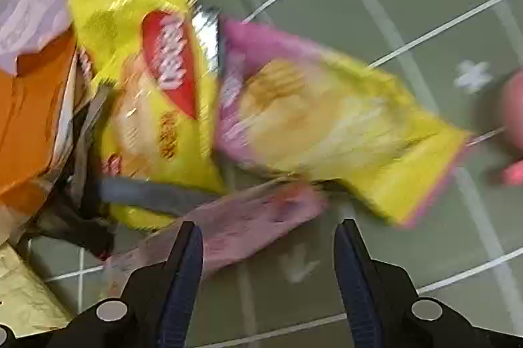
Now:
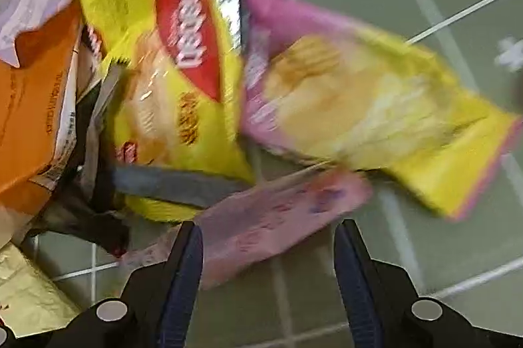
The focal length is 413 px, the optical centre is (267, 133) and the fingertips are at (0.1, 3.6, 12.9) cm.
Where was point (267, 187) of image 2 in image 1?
[236, 198]
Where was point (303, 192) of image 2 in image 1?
[267, 203]
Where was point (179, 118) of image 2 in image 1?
[159, 134]
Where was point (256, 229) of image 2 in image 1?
[223, 236]
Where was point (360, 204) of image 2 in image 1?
[317, 214]
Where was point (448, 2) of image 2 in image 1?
[407, 27]
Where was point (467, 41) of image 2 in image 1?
[428, 65]
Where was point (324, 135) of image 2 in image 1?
[291, 150]
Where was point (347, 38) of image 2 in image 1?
[313, 63]
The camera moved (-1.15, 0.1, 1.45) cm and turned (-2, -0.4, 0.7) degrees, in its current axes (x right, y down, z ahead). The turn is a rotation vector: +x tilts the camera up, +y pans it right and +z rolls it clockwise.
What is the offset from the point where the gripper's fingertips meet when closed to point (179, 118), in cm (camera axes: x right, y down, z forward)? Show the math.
In image 1: (159, 134)
Lens distortion: too large to triangulate
Estimated depth: about 16.4 cm
Right of the camera = (x - centre x) * depth / focal length = (179 - 267) * 16.4 / 413 = -3.5 cm
Down from the camera = (y - centre y) * depth / focal length = (118 - 133) * 16.4 / 413 = -0.6 cm
From the fingertips = (right, down, depth) - fingertips = (-3.5, -0.6, 16.4) - (0.1, 3.6, 12.9) = (-3.6, -4.2, 3.5) cm
Is that point where the fingertips would close? no
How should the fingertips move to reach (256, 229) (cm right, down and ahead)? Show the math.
In image 1: (223, 236)
Lens distortion: small
With the camera's turn undone = (223, 236) rotated by (2, 0.4, -0.7) degrees = (227, 221)
Disparity in x = 227 - 256 = -29 px
Pixels from centre = 227 - 267 = -40 px
Depth = (focal length * move right - pixels from centre * move ahead) / disparity = (413 * (-1.15) - (-40) * 1.45) / (-29) = (-474.95 - (-58)) / (-29) = -416.95 / (-29) = 14.4 cm
Right of the camera = (x - centre x) * depth / focal length = (256 - 267) * 14.4 / 413 = -0.4 cm
Down from the camera = (y - centre y) * depth / focal length = (229 - 133) * 14.4 / 413 = 3.3 cm
From the fingertips = (right, down, depth) - fingertips = (-0.4, 3.3, 14.4) - (0.1, 3.6, 12.9) = (-0.5, -0.3, 1.5) cm
Is that point where the fingertips would close? maybe
